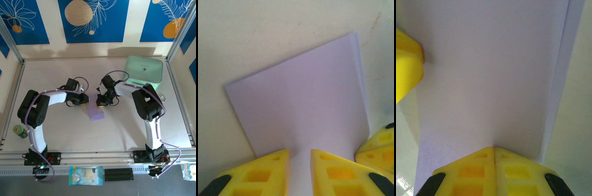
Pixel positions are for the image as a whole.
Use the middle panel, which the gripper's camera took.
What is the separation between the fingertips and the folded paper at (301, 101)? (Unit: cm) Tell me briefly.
The straight-line distance between the gripper tips and the folded paper at (301, 101) is 3 cm.
